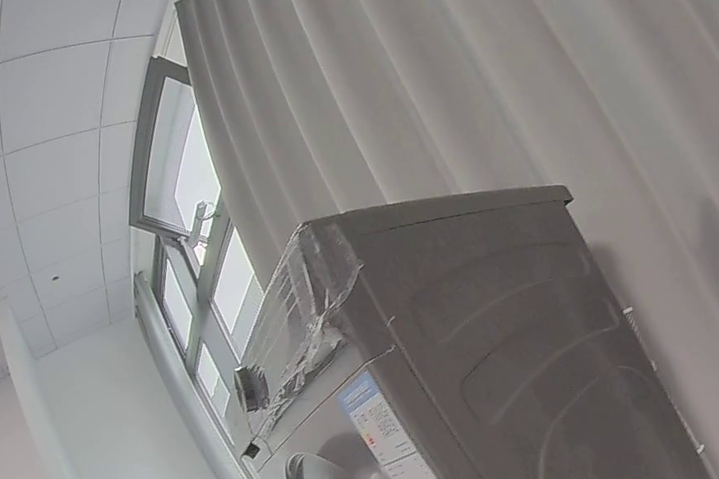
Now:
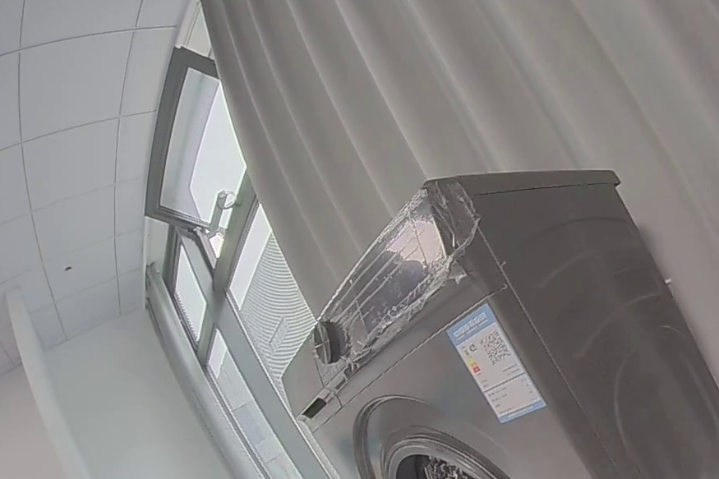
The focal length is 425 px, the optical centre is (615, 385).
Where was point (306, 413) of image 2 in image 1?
[246, 455]
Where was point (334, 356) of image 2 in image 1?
[252, 406]
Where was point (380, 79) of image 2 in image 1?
[337, 89]
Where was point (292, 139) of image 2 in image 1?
[259, 152]
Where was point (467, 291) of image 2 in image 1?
[348, 354]
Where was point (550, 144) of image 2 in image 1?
[507, 155]
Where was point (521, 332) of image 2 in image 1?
[410, 402]
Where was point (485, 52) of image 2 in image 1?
[439, 58]
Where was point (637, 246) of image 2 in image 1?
[589, 272]
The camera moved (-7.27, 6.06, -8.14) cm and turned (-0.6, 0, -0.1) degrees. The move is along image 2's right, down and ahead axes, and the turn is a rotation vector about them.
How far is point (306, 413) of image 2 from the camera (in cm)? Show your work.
Same point in image 1: (246, 455)
Lens distortion: too large to triangulate
Depth by eye ≈ 67.1 cm
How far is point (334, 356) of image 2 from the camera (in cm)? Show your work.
Same point in image 1: (252, 406)
Lens distortion: too large to triangulate
Depth by eye ≈ 51.9 cm
